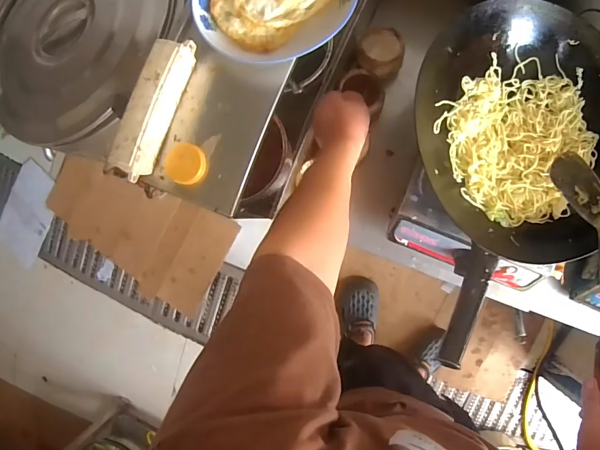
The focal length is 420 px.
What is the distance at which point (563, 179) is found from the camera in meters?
0.441

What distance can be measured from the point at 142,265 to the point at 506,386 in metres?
1.296

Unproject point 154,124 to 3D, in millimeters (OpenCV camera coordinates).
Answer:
(-139, -93, 371)

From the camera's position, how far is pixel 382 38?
667 mm

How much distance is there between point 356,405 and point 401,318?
2.571ft

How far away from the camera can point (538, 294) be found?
741 millimetres

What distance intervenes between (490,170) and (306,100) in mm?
289

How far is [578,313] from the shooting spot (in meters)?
0.752

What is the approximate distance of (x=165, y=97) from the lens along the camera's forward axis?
37.3 centimetres

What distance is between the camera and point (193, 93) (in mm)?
408

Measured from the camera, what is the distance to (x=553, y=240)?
52.5 cm

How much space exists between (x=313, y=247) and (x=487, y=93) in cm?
37.6

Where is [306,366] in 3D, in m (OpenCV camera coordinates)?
(0.003, 0.094, 0.271)

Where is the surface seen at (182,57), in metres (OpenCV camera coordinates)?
(-0.116, -0.156, 0.366)

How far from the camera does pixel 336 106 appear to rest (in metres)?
0.533

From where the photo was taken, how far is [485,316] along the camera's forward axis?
126.0cm
